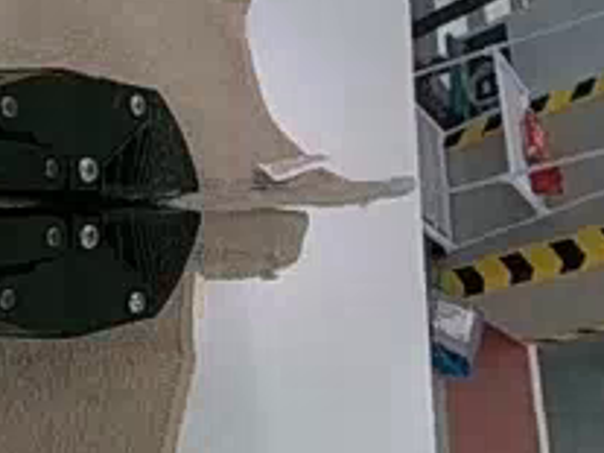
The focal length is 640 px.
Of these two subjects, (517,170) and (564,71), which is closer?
(517,170)

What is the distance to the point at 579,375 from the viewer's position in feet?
11.372

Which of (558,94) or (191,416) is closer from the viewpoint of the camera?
(191,416)

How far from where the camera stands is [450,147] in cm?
254.9

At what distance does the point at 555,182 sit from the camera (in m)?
2.001

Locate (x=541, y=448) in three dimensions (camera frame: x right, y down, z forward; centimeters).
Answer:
(107.0, 99.8, 273.6)

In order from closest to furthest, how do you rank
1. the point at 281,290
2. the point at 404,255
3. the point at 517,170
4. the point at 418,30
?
the point at 281,290
the point at 404,255
the point at 517,170
the point at 418,30

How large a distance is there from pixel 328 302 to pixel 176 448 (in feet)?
0.521

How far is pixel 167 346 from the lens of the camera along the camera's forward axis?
28.3cm

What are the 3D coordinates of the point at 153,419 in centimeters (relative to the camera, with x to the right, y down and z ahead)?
(-5.8, 7.7, 27.1)

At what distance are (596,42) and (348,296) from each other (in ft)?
7.392

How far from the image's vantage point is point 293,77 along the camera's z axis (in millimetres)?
457

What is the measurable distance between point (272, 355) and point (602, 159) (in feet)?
6.739

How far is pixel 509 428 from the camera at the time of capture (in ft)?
8.408

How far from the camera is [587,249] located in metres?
2.033

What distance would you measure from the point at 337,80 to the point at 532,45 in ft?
7.279

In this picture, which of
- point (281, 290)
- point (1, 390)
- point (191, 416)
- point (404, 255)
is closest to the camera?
point (1, 390)

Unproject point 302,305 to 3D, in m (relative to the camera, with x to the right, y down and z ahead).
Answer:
(0.002, 0.048, 0.394)

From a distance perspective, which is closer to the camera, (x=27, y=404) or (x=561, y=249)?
(x=27, y=404)

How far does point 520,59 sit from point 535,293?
951mm

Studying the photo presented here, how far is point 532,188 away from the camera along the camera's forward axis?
199.5 centimetres

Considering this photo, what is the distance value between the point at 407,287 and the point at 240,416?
0.678ft

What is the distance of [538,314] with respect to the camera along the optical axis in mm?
2493
